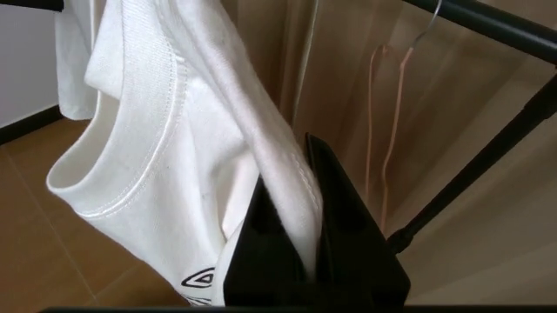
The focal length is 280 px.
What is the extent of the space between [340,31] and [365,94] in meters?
0.153

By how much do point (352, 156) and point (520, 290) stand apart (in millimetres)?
491

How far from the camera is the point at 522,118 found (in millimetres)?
273

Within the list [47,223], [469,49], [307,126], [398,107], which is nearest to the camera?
[469,49]

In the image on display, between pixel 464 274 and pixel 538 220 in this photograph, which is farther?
pixel 464 274

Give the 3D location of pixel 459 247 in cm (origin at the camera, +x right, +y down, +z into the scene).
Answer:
(46.5, 23.0, 69.4)

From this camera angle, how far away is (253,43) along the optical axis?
791 mm

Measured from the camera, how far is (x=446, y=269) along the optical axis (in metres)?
0.760

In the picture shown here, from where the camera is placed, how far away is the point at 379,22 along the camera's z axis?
0.530 meters

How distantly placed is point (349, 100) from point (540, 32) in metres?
0.485

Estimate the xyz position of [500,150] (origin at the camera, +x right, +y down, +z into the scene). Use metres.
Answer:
(0.246, -0.005, 0.301)

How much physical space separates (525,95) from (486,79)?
5.8cm

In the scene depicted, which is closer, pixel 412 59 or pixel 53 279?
pixel 412 59

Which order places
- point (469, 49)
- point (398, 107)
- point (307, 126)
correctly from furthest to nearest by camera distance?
point (307, 126), point (398, 107), point (469, 49)

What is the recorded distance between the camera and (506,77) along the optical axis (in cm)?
43.3

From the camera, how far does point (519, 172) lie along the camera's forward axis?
0.513 m

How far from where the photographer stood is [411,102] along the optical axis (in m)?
0.587

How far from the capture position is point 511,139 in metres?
0.288

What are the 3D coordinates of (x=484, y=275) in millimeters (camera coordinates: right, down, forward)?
(516, 295, 678)

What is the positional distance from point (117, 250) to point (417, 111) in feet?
3.916

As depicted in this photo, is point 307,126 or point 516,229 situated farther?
point 307,126

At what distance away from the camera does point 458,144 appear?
553 mm
